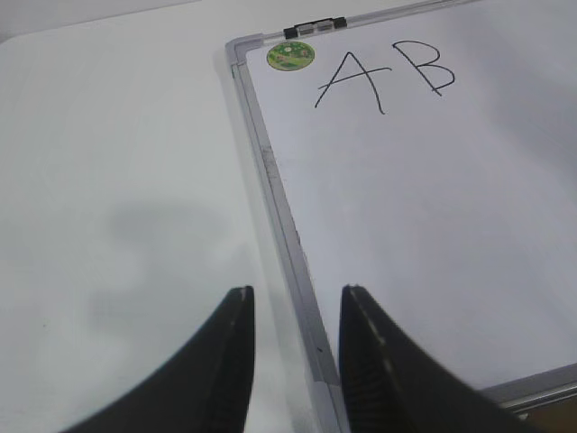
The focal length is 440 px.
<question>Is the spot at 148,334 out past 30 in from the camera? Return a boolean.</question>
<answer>false</answer>
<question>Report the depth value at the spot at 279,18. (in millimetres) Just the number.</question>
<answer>581</answer>
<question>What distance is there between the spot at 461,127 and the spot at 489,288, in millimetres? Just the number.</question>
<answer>168</answer>
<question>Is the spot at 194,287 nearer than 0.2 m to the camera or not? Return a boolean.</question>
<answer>false</answer>
